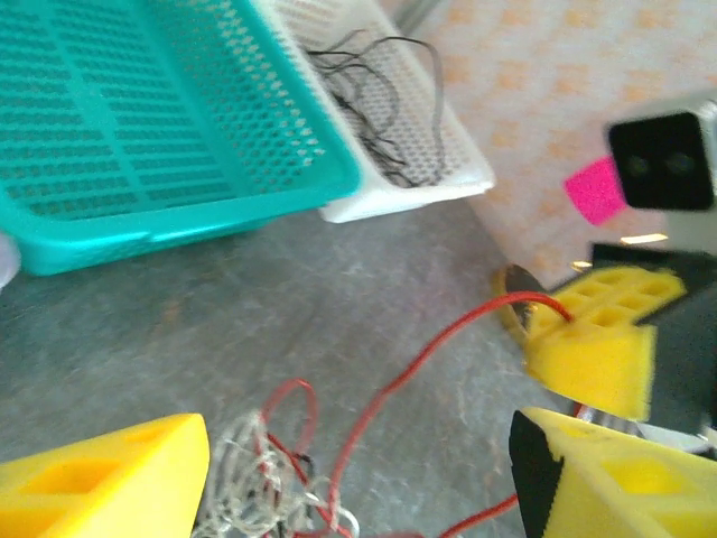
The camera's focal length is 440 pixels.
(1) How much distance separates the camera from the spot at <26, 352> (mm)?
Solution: 248
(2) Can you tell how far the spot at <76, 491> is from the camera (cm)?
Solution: 7.3
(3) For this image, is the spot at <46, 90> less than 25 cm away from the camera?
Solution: No
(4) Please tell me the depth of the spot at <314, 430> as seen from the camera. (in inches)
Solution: 13.4
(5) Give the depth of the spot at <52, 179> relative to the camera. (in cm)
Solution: 30.3
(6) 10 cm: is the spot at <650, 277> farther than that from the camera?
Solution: Yes
